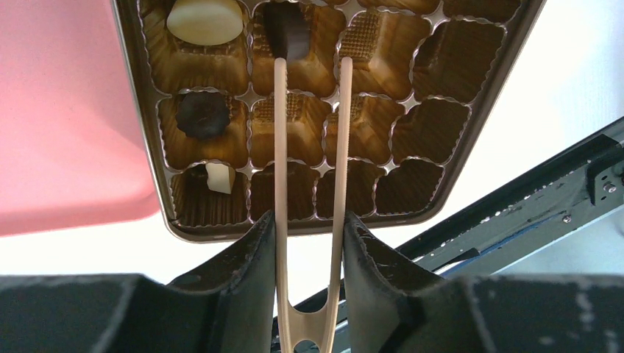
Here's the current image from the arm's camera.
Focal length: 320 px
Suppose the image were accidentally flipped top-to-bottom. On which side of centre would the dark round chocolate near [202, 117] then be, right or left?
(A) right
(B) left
B
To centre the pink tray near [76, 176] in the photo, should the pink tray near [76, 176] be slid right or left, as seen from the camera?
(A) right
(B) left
A
